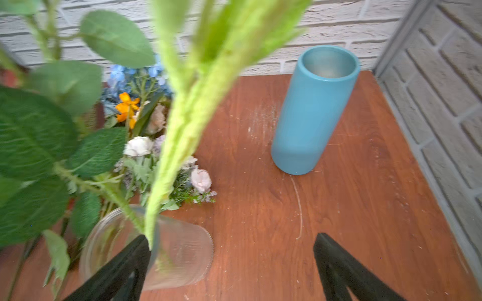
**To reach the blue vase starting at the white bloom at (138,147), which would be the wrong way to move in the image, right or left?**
Left.

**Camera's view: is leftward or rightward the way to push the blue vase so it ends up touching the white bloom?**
Leftward.

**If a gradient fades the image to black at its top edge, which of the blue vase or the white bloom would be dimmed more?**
The blue vase.

